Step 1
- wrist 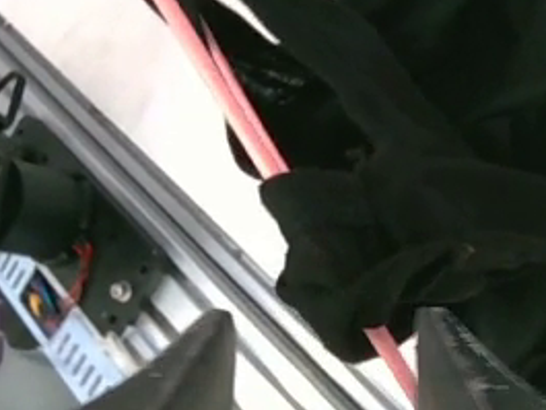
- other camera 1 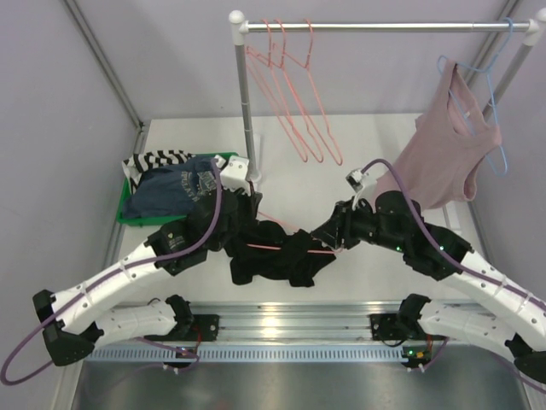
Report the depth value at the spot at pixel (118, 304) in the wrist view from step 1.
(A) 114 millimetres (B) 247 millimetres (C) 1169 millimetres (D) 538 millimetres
D
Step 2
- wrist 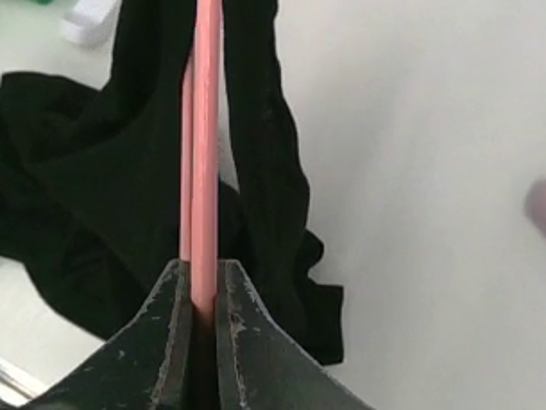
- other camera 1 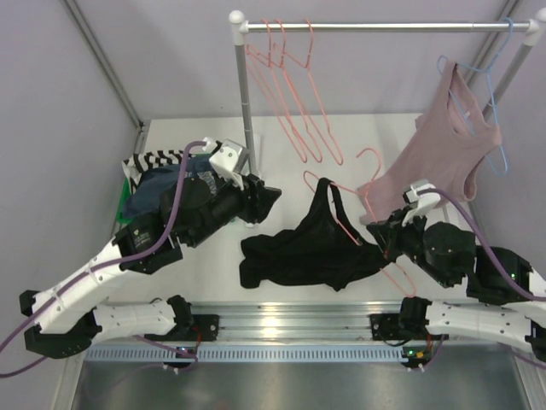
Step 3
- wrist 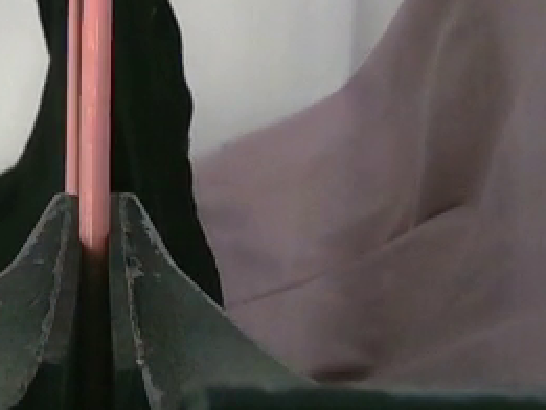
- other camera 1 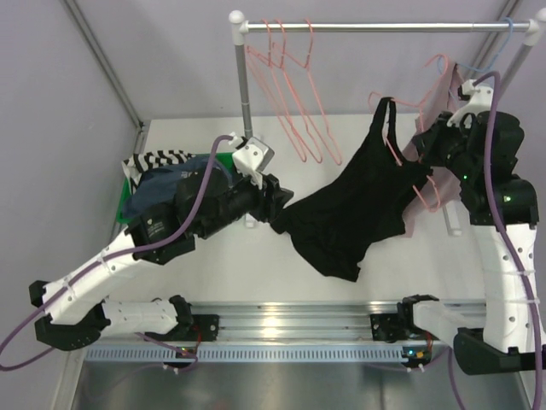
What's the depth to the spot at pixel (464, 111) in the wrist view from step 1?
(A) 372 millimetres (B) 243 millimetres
A
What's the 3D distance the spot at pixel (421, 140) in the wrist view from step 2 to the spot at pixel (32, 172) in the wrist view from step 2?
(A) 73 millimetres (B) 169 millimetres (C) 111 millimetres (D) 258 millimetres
D
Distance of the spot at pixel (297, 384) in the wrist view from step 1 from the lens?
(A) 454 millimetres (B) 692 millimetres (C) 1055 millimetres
A
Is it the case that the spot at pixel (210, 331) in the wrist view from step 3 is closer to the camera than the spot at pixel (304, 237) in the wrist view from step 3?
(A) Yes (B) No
A
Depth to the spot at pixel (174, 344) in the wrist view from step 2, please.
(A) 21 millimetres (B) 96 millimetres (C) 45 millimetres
B
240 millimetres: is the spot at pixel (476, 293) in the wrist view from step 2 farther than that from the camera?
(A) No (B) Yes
B
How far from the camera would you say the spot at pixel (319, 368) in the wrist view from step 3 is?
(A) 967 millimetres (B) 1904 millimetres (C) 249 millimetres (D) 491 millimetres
D
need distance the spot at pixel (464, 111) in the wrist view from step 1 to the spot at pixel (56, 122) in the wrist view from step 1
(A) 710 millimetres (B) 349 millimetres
B
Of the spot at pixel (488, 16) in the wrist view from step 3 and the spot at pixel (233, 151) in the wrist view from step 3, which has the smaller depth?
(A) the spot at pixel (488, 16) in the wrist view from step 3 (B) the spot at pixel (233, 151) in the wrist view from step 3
A
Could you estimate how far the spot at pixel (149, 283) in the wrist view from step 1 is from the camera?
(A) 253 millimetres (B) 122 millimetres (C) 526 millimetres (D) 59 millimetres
C
